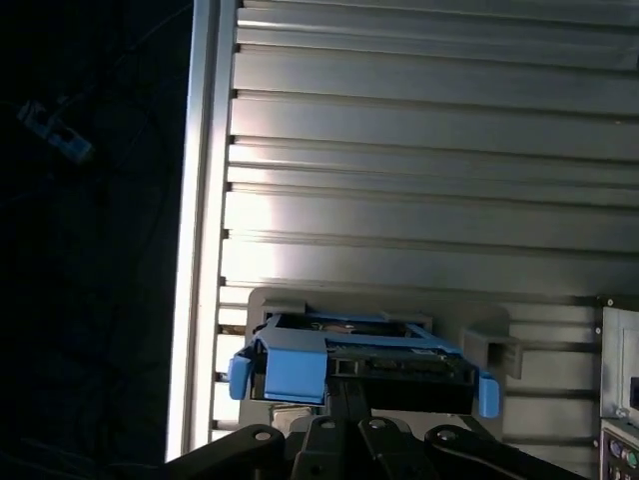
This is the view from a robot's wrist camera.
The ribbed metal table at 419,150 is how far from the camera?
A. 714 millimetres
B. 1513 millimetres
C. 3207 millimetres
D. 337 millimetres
D
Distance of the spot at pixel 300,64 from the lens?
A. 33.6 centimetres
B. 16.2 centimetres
A
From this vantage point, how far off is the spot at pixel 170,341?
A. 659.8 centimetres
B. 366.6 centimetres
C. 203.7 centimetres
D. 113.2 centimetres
D
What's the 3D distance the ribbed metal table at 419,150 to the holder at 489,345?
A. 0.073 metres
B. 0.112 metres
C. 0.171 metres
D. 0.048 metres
C
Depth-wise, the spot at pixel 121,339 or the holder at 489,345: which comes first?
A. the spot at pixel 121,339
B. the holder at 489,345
B
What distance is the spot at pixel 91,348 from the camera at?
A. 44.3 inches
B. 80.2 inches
A
